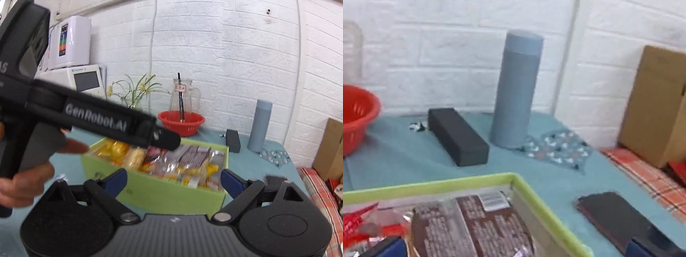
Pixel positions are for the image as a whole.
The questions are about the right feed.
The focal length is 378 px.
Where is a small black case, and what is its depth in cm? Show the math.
Position in the image: (458, 137)
Endpoints: (444, 149), (470, 125)
Apparent size = sqrt((470 - 444)**2 + (149 - 125)**2) = 35 px
Real size ~ 5.7 cm
Depth = focal length * real size / apparent size = 378 * 5.7 / 35 = 61.6 cm
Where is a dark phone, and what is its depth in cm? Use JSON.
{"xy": [613, 214], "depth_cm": 49.1}
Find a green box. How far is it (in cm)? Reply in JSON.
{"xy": [581, 251], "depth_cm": 28.8}
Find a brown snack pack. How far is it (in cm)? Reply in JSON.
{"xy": [469, 234], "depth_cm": 26.8}
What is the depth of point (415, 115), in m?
0.672
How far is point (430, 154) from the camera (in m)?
0.561
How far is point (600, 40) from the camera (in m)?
0.780
